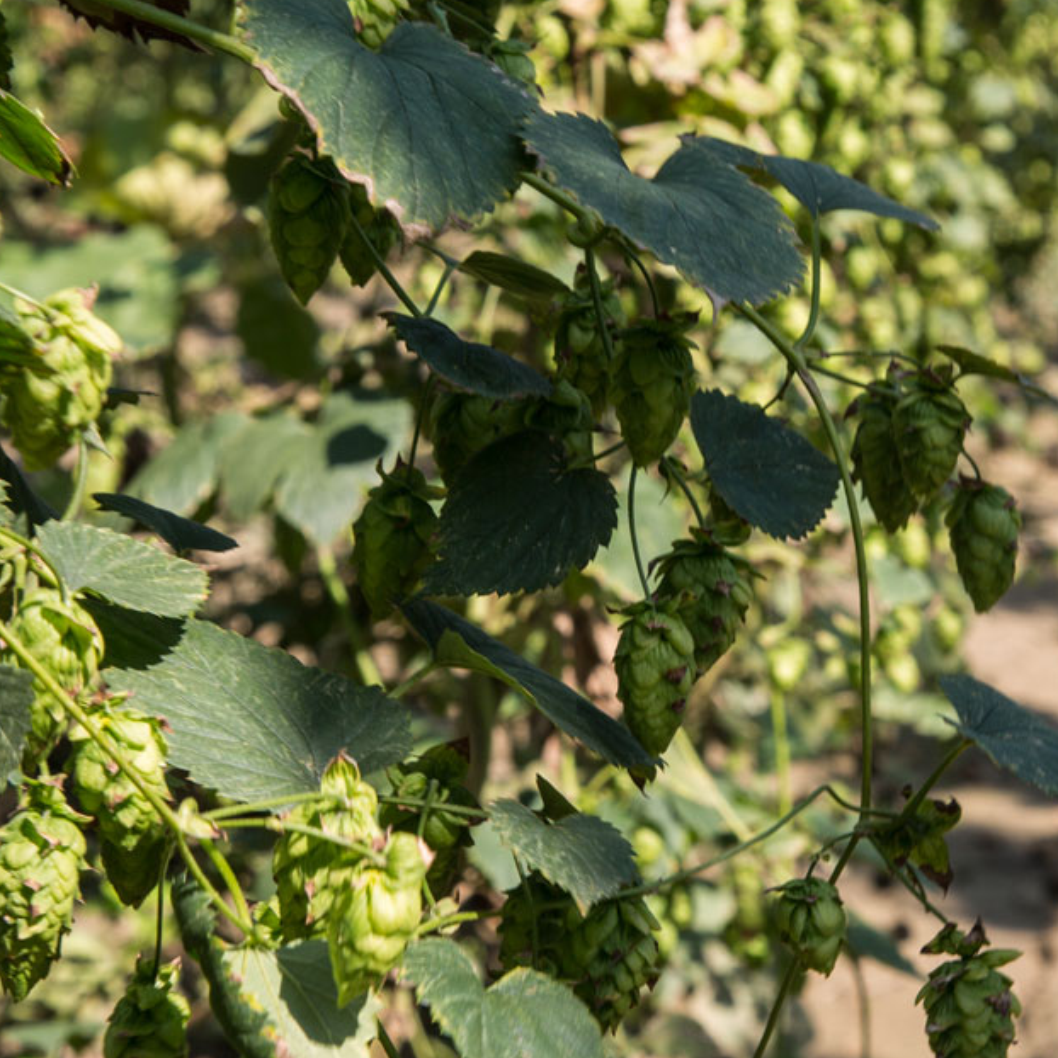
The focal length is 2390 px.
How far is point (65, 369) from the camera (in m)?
0.440
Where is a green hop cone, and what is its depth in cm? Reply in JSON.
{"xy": [29, 888], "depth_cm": 43.4}
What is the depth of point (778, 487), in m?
0.546
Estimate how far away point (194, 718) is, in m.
0.483
